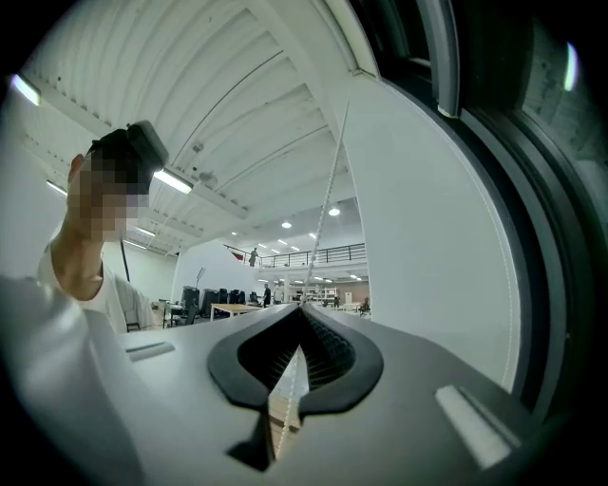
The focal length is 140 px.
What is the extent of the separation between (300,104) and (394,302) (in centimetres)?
134.0

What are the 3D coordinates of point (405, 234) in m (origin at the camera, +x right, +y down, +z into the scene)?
(0.148, -0.002, 0.186)

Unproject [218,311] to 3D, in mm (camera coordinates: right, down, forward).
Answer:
(-2504, 2209, 3572)

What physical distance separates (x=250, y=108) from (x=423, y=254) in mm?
1425

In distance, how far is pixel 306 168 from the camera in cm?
151.1

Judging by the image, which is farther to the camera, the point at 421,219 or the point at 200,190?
the point at 200,190

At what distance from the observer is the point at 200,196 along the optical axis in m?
1.688

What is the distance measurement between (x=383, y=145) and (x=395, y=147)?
2.7 cm

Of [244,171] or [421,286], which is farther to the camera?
[244,171]

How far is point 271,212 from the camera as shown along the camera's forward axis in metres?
2.011

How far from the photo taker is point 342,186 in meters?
1.539

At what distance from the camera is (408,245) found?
0.589 ft

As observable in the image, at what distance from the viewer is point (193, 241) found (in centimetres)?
326.6

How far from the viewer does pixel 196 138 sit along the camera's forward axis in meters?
1.065

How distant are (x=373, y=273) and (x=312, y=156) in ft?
4.778

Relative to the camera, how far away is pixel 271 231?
3.927 meters

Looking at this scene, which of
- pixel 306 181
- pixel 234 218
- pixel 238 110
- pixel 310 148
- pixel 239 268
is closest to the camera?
pixel 238 110
